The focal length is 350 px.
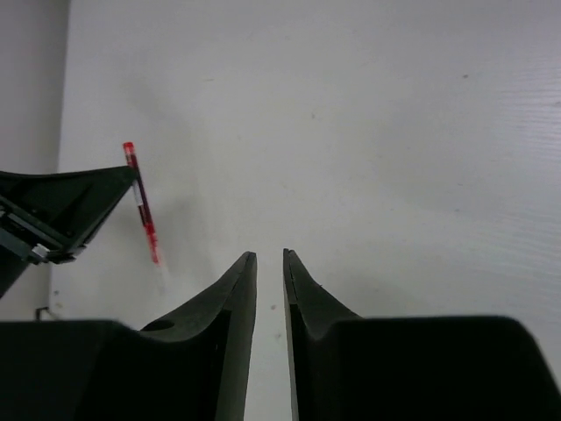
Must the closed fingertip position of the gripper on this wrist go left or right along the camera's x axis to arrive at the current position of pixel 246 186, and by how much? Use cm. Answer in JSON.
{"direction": "left", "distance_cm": 3.0}

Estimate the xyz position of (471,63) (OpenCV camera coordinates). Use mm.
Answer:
(124, -98, 226)

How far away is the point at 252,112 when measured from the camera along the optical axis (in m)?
0.34

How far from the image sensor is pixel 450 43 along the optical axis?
9.16 inches

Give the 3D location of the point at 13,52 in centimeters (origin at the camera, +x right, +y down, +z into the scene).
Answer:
(-46.8, -28.0, 59.7)

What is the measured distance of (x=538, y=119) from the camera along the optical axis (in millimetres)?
205

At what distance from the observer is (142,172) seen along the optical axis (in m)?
0.46

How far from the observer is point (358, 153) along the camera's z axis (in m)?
0.28

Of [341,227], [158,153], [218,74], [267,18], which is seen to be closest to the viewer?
[341,227]

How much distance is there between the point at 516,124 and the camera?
212 millimetres

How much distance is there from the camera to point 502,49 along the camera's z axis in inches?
8.46

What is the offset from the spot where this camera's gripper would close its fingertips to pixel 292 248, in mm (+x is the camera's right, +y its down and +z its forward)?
(14, 13, 167)

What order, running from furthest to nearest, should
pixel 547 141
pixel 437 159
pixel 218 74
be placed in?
pixel 218 74 > pixel 437 159 > pixel 547 141

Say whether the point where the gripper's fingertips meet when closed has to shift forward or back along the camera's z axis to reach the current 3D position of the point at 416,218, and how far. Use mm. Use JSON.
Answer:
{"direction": "forward", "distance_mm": 100}

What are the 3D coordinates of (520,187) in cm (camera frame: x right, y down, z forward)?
(14.7, -1.6, 21.1)

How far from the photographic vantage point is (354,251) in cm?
27.9

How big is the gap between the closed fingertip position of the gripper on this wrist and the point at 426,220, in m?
0.14

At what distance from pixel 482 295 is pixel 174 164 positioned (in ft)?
1.12

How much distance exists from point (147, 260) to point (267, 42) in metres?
0.31

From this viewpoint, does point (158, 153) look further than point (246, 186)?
Yes

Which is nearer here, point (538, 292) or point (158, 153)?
point (538, 292)

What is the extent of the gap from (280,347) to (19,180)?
0.26 meters

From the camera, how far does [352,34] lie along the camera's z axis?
276 millimetres

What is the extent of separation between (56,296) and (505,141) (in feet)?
2.42

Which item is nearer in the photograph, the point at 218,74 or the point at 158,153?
the point at 218,74

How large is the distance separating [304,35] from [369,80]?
3.13 inches

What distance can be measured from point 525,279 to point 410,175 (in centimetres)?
9.7
